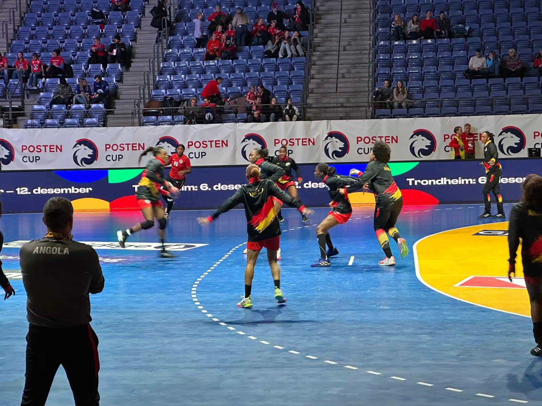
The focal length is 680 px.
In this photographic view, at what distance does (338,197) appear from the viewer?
41.5ft

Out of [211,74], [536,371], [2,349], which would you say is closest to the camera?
[536,371]

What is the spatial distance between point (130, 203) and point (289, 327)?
1634 cm

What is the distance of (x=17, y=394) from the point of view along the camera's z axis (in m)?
6.09

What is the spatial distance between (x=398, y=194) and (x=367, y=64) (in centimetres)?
1629

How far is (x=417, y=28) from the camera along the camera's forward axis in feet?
90.2

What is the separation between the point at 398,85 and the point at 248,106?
5493 millimetres

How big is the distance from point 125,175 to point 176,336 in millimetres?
16529

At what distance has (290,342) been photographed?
764 centimetres

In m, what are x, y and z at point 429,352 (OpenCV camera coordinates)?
(1.64, 1.56, 7.10)

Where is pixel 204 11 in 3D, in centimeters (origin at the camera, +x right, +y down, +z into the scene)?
(-298, -862, 3070)

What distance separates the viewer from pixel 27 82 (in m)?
28.2

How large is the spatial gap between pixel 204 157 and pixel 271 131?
258cm

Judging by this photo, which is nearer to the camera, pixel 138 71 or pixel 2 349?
pixel 2 349

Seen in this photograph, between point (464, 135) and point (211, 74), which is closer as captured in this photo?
point (464, 135)

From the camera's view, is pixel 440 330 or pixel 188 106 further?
pixel 188 106

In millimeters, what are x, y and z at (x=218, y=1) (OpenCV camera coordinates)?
(-2407, -9203, 31219)

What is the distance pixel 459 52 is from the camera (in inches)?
1051

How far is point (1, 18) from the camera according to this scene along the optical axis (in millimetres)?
32719

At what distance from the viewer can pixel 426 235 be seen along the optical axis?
631 inches

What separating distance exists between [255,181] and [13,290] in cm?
409

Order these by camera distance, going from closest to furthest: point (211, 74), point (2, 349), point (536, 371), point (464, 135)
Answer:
point (536, 371)
point (2, 349)
point (464, 135)
point (211, 74)

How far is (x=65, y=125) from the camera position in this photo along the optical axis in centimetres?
2561
